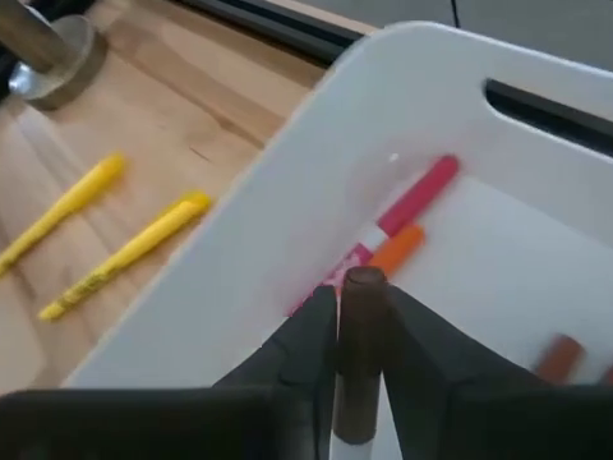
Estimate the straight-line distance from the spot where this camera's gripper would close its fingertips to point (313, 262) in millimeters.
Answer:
86

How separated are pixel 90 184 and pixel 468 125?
252 millimetres

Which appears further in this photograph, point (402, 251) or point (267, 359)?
point (402, 251)

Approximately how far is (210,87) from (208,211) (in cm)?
10.2

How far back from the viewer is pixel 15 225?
320 mm

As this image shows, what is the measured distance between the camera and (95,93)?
0.351 m

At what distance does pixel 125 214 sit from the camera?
0.906ft

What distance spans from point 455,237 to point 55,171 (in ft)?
0.996

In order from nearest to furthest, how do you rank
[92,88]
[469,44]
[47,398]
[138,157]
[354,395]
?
[47,398] < [354,395] < [469,44] < [138,157] < [92,88]

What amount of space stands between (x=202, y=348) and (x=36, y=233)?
19.6 centimetres

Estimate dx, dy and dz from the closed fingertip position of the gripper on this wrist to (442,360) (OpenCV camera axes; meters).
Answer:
(0.008, 0.002, -0.043)

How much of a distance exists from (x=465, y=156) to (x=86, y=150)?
0.921ft

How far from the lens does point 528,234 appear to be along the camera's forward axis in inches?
6.51

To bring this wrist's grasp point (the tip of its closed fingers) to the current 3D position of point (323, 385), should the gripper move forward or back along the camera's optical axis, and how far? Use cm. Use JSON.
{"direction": "back", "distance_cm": 4.5}

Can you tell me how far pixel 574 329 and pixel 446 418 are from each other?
11.3 cm

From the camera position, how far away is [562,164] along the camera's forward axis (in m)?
0.148

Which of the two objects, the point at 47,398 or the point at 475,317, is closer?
the point at 47,398

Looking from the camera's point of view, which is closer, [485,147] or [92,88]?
[485,147]

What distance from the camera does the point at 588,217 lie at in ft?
0.494

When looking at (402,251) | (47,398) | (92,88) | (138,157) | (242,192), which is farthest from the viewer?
(92,88)

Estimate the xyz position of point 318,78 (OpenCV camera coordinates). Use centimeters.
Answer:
(0.8, -9.3, 25.7)

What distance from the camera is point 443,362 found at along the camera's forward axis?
0.066m

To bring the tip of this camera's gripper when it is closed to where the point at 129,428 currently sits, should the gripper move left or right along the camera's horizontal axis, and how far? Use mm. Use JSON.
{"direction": "left", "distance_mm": 29}

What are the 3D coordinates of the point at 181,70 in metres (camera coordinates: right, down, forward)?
(-0.094, -0.120, 0.316)

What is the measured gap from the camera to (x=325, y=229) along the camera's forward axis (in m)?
0.192

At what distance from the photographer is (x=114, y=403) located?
35 mm

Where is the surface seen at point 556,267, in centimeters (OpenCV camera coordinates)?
(9.7, 1.5, 15.6)
